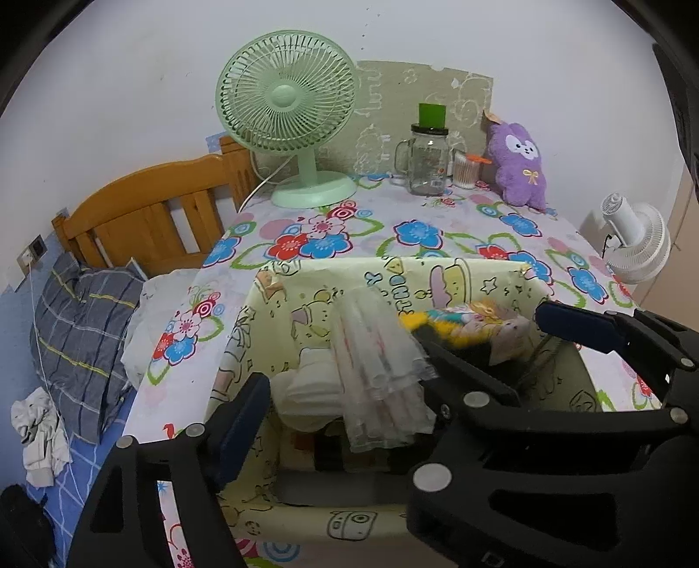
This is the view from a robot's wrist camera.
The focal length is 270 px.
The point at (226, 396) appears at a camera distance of 11.4 cm.
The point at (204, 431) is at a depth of 6.8 cm.
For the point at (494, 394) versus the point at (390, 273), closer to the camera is the point at (494, 394).
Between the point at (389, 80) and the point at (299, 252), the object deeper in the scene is the point at (389, 80).
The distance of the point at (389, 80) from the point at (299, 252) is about 44.9 cm.
